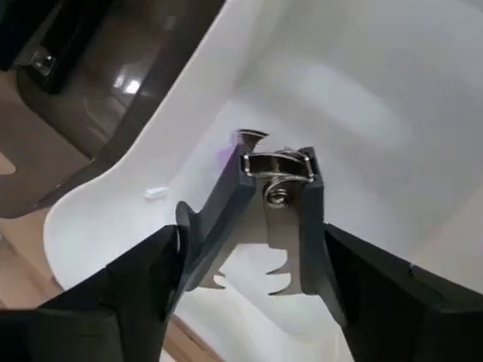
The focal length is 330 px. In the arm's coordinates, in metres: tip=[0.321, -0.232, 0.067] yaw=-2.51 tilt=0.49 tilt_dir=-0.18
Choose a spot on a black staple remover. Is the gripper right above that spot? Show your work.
Black staple remover: at (268, 196)
Going straight down, the gripper lands at: (252, 236)
Error right in the picture ≈ 0.011 m
Error up in the picture ≈ 0.015 m
Picture right, in the arm's axes = (cos(yaw), sin(yaw)) = (cos(-2.51), sin(-2.51)) = (-0.807, -0.590)
Picture up, in the arm's axes = (-sin(yaw), cos(yaw)) = (0.590, -0.807)
Move = error right × picture right + error up × picture up = 0.011 × (-0.807, -0.590) + 0.015 × (0.590, -0.807) = (0.000, -0.019) m
New position = tip + move = (0.321, -0.232) + (0.000, -0.019) = (0.321, -0.251) m
Length of the move = √(0.000² + (-0.019)²) = 0.019 m
Lined up (within 0.02 m)? 0.019 < 0.02, so yes
